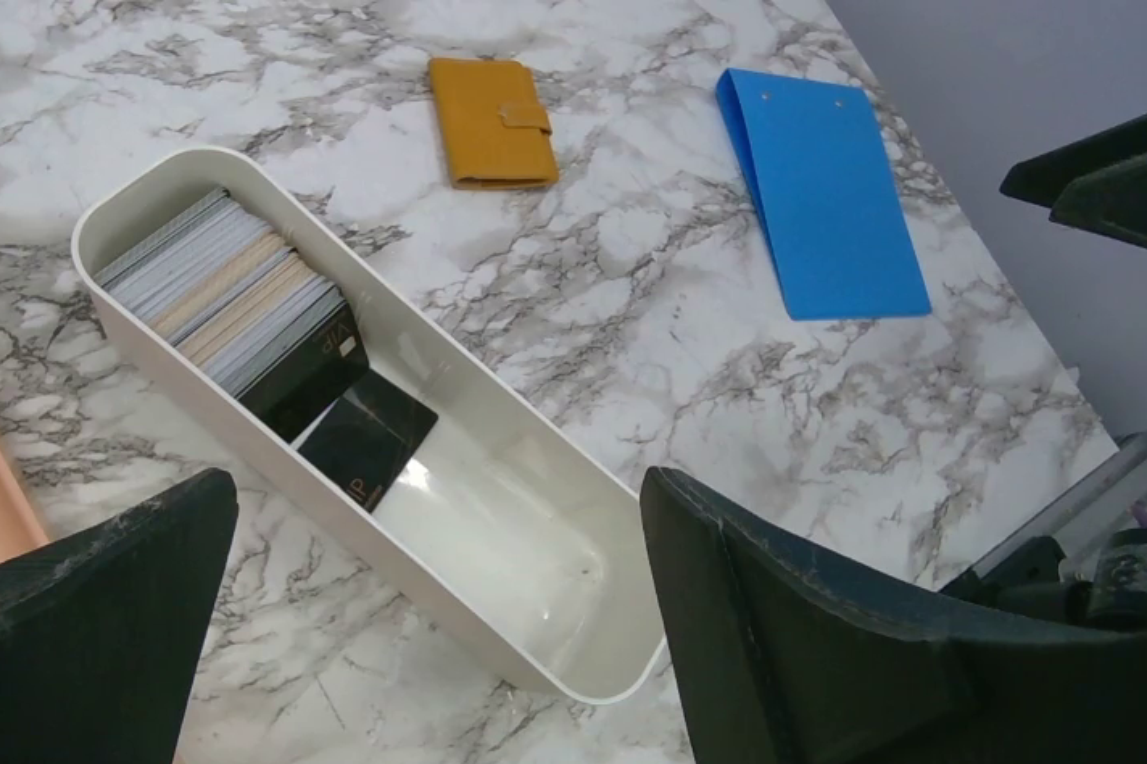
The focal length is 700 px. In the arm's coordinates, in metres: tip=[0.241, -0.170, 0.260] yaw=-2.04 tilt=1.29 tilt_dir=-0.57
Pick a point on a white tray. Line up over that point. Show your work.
White tray: at (500, 535)
Where the gripper would land: (307, 604)
Error right in the picture ~ 0.108 m
Error up in the picture ~ 0.042 m
Picture right, in the arm's axes = (cos(yaw), sin(yaw)) = (cos(-2.04), sin(-2.04)) = (-0.452, -0.892)
Picture up, in the arm's axes = (-sin(yaw), cos(yaw)) = (0.892, -0.452)
Move = error right * picture right + error up * picture up = 0.108 * (-0.452, -0.892) + 0.042 * (0.892, -0.452) = (-0.011, -0.115) m
Goal = tip + move = (0.241, -0.170) + (-0.011, -0.115) = (0.230, -0.285) m
Distance to move = sqrt((-0.011)**2 + (-0.115)**2) = 0.116 m
Already lined up (within 0.02 m)? 0.116 >= 0.02, so no
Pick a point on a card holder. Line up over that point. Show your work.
Card holder: at (490, 112)
Where the gripper would land: (307, 604)
Error right in the picture ~ 0.096 m
Error up in the picture ~ 0.335 m
Picture right, in the arm's axes = (cos(yaw), sin(yaw)) = (cos(-2.04), sin(-2.04)) = (-0.452, -0.892)
Picture up, in the arm's axes = (-sin(yaw), cos(yaw)) = (0.892, -0.452)
Move = error right * picture right + error up * picture up = 0.096 * (-0.452, -0.892) + 0.335 * (0.892, -0.452) = (0.255, -0.237) m
Goal = tip + move = (0.241, -0.170) + (0.255, -0.237) = (0.496, -0.407) m
Distance to move = sqrt(0.255**2 + (-0.237)**2) = 0.348 m
Already lined up (within 0.02 m)? 0.348 >= 0.02, so no
